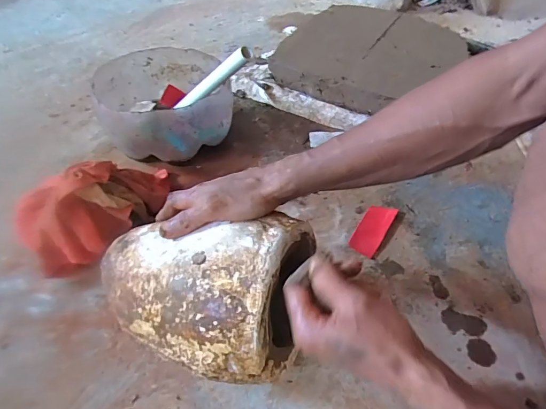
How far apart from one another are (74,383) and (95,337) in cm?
5.3

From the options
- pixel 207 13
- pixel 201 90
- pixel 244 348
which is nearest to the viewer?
pixel 244 348

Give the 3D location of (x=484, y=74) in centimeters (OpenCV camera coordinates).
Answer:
(17.8, -10.9, 29.5)

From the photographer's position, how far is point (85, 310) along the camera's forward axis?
0.508 metres

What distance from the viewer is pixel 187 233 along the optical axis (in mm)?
383

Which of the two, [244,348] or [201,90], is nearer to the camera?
[244,348]

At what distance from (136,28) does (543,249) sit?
4.013 ft

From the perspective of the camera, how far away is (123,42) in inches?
41.39

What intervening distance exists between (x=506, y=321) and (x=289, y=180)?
35.9 centimetres

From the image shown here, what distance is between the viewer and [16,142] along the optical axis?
0.756 m

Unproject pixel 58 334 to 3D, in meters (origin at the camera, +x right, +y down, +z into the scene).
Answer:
(-0.268, 0.163, 0.487)

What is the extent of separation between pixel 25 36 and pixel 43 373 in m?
0.985

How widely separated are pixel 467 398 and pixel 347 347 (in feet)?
0.282

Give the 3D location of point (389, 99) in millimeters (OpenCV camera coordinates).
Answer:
(237, -215, 730)

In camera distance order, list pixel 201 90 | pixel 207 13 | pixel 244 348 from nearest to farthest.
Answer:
pixel 244 348 < pixel 201 90 < pixel 207 13

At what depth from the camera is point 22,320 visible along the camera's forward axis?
1.641 ft

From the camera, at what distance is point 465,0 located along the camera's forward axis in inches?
47.35

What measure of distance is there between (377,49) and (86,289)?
29.41 inches

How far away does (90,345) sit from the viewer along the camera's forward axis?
475 millimetres

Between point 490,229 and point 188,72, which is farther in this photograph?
point 188,72

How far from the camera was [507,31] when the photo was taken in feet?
3.433

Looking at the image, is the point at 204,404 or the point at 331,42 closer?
the point at 204,404

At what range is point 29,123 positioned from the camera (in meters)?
0.788
